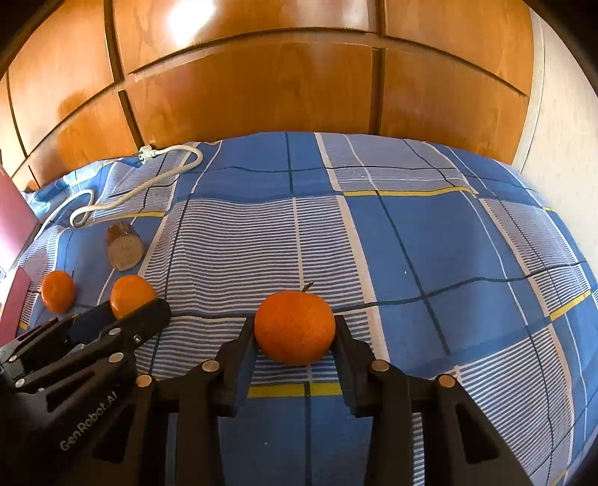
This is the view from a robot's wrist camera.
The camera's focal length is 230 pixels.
Question: between the bed at (449, 243) and the surface at (261, 344) which is further from camera
Answer: The bed at (449, 243).

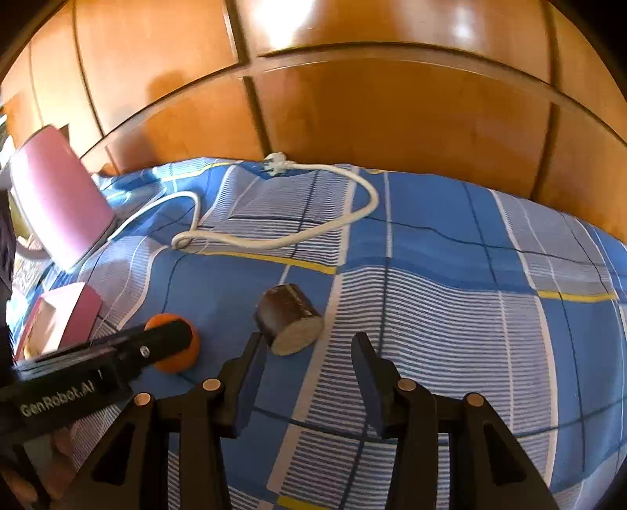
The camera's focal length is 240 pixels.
Question: between the surface at (354, 385) and the surface at (219, 391) which is further from camera
Answer: The surface at (354, 385).

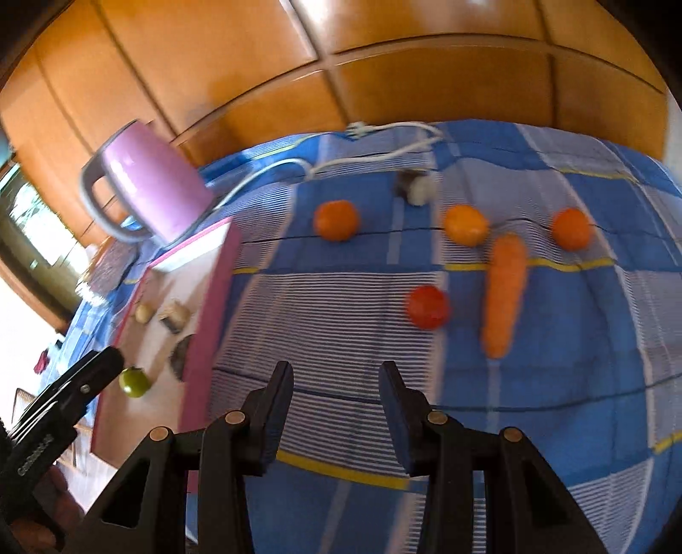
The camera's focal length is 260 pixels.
Question: between the carrot at (504, 294) and the surface at (417, 218) which is further from camera
Answer: The surface at (417, 218).

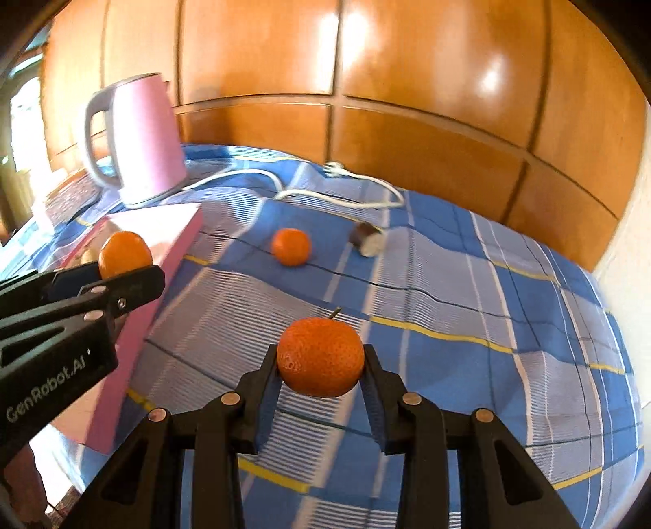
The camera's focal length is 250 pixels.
Question: between the surface at (217, 171) and the surface at (219, 302) which is further from camera
Answer: The surface at (217, 171).

